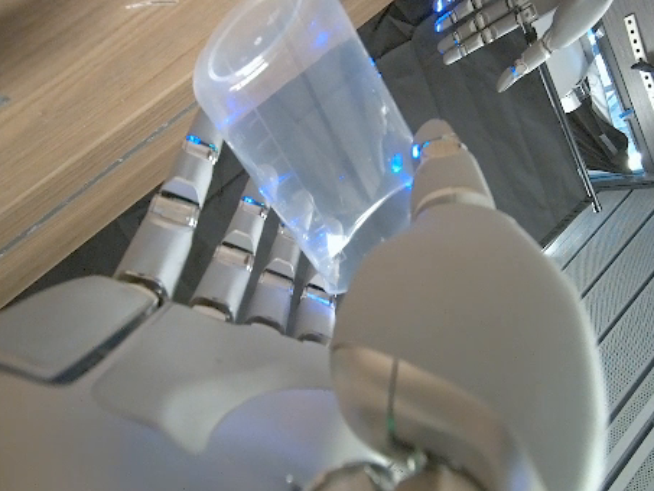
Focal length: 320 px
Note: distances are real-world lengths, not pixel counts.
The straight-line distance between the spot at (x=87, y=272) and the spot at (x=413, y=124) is 33.2 inches.
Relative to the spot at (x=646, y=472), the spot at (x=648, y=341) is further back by 10.8 inches.
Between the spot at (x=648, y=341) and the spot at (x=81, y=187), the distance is 74.9 inches.
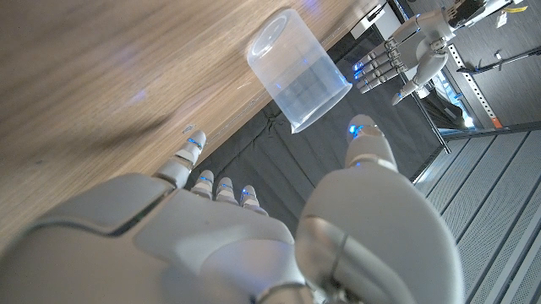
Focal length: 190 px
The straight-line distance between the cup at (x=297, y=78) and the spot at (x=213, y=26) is 3.4 inches.
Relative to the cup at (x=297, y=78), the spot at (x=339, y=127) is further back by 31.2 inches.
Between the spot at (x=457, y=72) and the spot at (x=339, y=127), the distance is 61.7 inches.
